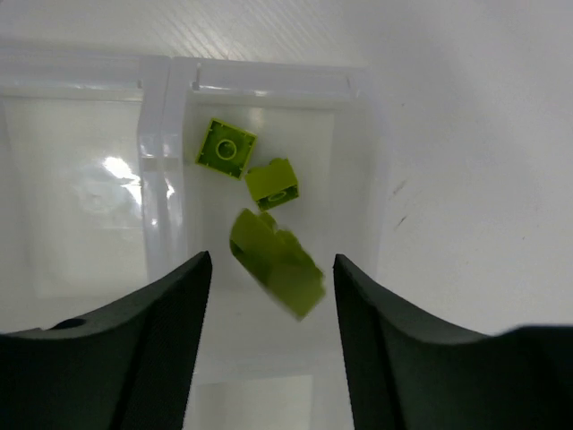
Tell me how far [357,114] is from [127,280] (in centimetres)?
20.8

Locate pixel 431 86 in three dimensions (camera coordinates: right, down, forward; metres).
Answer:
(0.110, -0.098, 0.261)

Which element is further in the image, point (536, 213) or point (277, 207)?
point (536, 213)

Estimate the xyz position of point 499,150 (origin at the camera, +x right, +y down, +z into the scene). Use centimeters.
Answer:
(17.5, -5.5, 28.4)

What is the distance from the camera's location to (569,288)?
13.30 inches

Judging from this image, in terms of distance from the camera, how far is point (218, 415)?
1.047 ft

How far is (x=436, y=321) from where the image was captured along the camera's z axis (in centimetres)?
8.2

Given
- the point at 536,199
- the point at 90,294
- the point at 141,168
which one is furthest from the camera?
the point at 536,199

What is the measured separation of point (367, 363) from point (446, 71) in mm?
245

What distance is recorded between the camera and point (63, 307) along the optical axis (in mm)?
266

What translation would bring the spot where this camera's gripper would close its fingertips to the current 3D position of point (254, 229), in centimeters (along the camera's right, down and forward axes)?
(-0.8, -1.2, 1.5)

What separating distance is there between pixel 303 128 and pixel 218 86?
0.247 ft

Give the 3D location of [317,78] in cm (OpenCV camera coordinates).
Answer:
(1.9, -8.4, 21.2)

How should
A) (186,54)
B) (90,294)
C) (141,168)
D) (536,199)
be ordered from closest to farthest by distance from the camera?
(141,168), (186,54), (90,294), (536,199)

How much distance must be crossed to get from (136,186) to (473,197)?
268 mm

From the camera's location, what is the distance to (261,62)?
0.729ft

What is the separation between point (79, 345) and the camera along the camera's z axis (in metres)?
0.05

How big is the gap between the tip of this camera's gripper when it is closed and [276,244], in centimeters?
1.3

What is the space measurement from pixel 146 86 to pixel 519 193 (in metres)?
0.30

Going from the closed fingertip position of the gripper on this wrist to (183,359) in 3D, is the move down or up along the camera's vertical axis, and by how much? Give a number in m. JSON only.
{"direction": "down", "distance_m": 0.027}

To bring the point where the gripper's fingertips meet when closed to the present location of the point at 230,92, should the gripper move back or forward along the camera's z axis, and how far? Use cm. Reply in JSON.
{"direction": "forward", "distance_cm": 5.4}

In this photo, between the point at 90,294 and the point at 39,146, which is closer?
the point at 39,146

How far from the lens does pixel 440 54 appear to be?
255 millimetres

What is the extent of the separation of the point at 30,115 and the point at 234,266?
17.3 centimetres

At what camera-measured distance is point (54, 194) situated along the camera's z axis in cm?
24.3

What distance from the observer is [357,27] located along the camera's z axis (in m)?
0.24

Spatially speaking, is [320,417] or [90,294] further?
[320,417]
